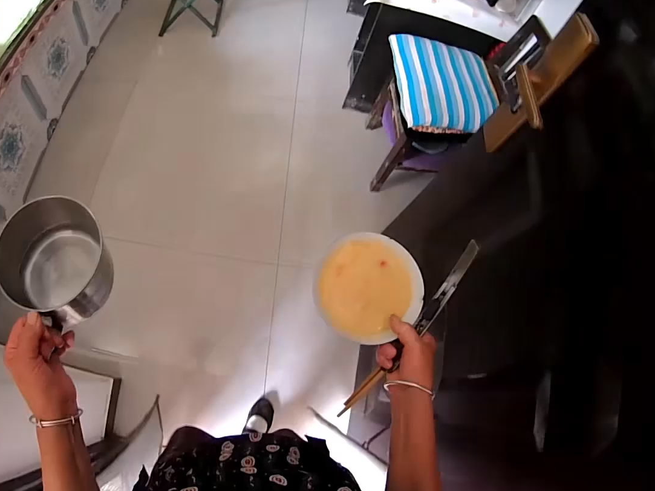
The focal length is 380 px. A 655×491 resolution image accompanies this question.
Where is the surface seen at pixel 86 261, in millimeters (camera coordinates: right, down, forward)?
(-294, 27, 392)

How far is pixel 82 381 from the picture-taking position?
1.000 meters

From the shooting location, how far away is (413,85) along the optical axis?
1165 mm

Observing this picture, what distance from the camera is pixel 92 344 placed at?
1.191 metres

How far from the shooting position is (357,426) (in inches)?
47.71

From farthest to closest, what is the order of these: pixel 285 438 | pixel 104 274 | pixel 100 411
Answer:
pixel 100 411
pixel 285 438
pixel 104 274

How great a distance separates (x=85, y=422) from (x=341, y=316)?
104.4cm

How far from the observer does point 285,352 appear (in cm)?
139.3

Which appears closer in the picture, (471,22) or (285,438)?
(285,438)

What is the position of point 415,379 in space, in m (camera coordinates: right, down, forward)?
(0.108, 0.165, 0.429)

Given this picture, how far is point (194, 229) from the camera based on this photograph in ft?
4.490

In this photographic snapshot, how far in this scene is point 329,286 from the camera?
494 mm

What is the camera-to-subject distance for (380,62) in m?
1.501

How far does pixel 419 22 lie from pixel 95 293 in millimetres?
1697

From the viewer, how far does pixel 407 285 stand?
520mm

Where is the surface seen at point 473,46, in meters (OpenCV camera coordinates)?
(0.955, -1.216, 1.996)

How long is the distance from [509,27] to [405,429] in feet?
4.704

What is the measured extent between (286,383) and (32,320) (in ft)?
3.798

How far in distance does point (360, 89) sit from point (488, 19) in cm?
72.7

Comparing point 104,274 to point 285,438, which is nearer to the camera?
point 104,274

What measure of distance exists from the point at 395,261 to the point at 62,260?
450mm

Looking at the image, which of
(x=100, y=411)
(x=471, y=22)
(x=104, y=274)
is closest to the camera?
(x=104, y=274)
